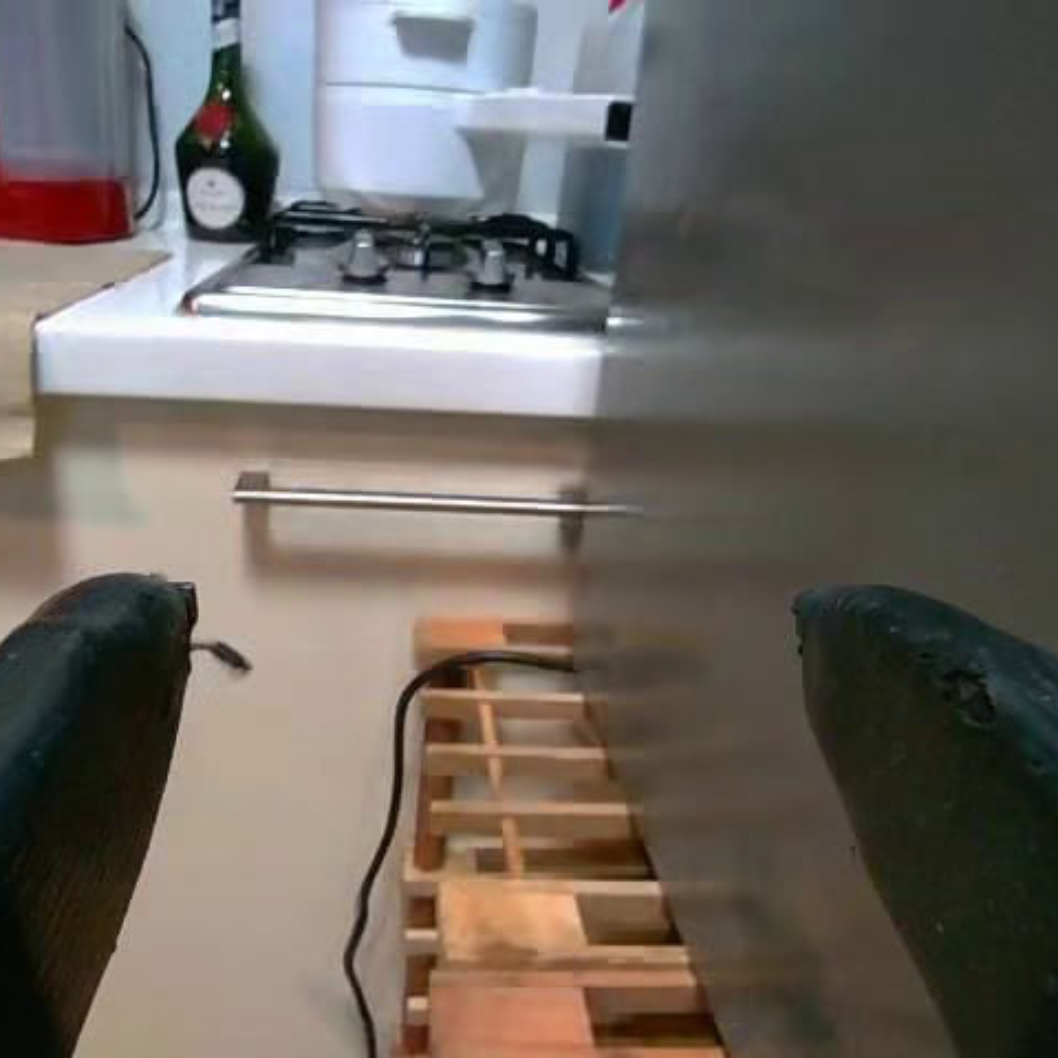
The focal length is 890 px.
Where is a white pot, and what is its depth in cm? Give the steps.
Pixel: (455, 45)
Opposite edges: (318, 46), (534, 46)
Apparent size = 534 − 318 = 216 px
Actual size ≈ 17.3 cm
Distance from the camera = focal length × actual size / apparent size = 890 × 17.3 / 216 = 71.3 cm
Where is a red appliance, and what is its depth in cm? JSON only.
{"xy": [18, 82], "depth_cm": 69.5}
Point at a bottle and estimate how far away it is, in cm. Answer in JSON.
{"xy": [228, 159], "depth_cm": 81.1}
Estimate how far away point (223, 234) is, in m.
0.836
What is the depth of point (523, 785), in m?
0.413
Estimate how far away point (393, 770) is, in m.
0.546
